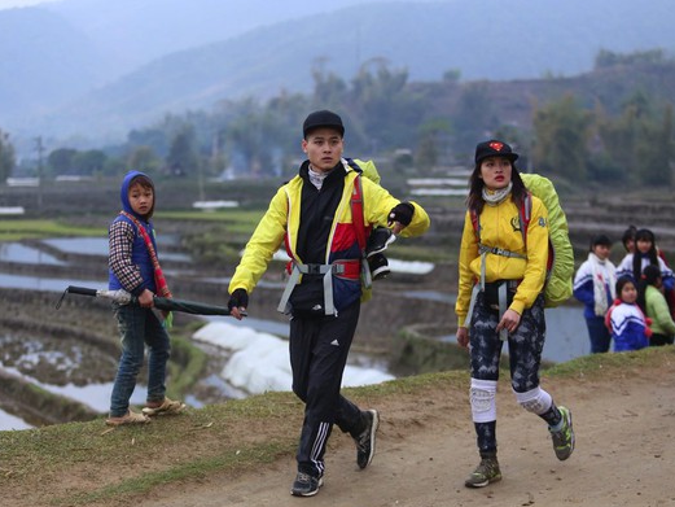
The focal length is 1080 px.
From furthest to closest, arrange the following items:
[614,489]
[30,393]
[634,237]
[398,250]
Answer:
[398,250] > [30,393] > [634,237] > [614,489]

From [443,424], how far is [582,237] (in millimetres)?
34802

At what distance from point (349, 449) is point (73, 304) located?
3023 centimetres

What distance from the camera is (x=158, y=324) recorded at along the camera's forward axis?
7680mm

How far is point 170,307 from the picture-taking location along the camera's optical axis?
7.29 meters

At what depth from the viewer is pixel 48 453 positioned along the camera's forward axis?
703cm

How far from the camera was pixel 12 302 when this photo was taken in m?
37.5

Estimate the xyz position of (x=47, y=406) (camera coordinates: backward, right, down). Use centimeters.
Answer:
(-2142, -575, 303)

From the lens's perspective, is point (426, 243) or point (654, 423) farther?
point (426, 243)

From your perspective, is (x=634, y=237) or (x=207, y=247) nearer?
(x=634, y=237)

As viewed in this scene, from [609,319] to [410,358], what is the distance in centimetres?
1368

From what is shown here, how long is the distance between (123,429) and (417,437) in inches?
83.4

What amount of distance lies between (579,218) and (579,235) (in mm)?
8895

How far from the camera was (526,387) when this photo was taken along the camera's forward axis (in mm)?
6488

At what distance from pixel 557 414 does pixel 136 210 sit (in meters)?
3.15

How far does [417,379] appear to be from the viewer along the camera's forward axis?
31.0ft

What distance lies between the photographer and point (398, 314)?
31413 millimetres

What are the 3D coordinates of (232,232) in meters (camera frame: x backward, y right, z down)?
(-55.91, -5.42, -1.07)

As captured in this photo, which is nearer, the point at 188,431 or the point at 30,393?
the point at 188,431

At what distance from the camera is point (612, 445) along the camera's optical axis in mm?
7548

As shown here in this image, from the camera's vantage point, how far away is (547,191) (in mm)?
6597

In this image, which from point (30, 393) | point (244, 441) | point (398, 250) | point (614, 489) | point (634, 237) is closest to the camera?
point (614, 489)

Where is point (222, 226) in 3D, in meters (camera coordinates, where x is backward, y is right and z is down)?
(-60.38, -6.43, -1.52)
